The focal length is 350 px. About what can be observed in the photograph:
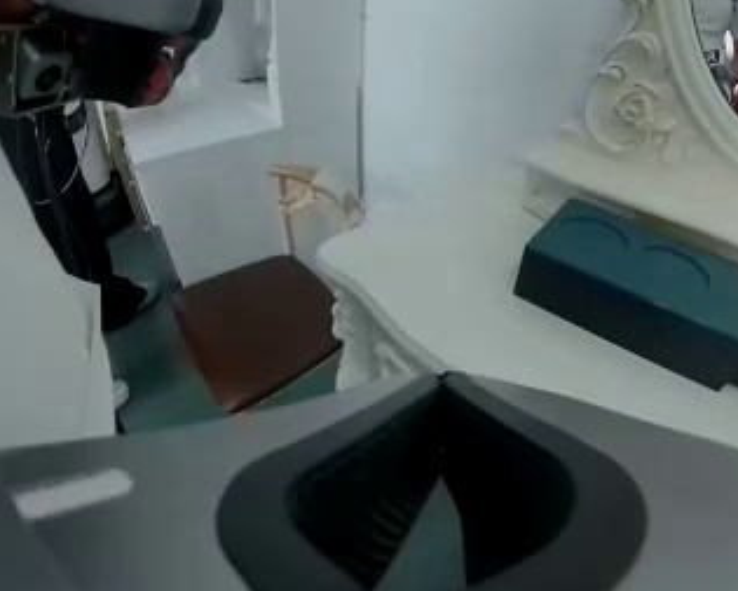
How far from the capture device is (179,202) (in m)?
0.855

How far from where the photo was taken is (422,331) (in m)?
0.378

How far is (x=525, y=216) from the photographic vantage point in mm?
525

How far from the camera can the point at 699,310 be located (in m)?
0.258

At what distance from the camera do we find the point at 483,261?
1.489 ft

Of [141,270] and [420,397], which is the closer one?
[420,397]

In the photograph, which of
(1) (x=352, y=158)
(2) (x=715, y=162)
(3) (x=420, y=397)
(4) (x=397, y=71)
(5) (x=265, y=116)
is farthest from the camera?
(1) (x=352, y=158)

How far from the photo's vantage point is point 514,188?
0.595m

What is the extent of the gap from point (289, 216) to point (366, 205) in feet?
1.091

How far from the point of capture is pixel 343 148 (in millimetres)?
1069

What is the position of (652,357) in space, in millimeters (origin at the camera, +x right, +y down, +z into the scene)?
(293, 82, 307)

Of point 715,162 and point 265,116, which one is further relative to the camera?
point 265,116

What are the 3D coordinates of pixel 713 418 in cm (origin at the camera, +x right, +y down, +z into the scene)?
(32.4, 14.4, 25.0)

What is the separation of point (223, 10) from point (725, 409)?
6.036 feet

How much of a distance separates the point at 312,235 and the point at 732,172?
1037 millimetres

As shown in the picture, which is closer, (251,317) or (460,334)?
(460,334)

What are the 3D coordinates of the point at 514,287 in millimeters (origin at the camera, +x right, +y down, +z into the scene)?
(171, -5, 400)

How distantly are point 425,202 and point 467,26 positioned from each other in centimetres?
42.5

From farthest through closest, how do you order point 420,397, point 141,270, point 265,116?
point 141,270 > point 265,116 > point 420,397

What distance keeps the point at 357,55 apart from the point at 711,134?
930 millimetres

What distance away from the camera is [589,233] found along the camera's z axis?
0.362 m

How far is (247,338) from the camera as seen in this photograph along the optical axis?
867 mm

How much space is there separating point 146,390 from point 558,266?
145.0cm
